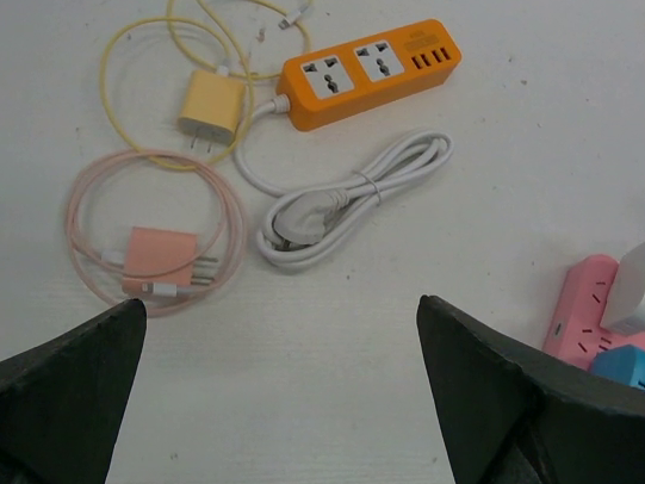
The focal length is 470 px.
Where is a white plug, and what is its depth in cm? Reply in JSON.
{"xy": [640, 297], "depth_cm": 30.5}
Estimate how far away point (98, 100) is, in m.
0.345
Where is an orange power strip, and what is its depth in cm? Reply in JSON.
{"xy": [336, 82], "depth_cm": 35.9}
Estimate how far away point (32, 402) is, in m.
0.086
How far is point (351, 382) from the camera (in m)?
0.322
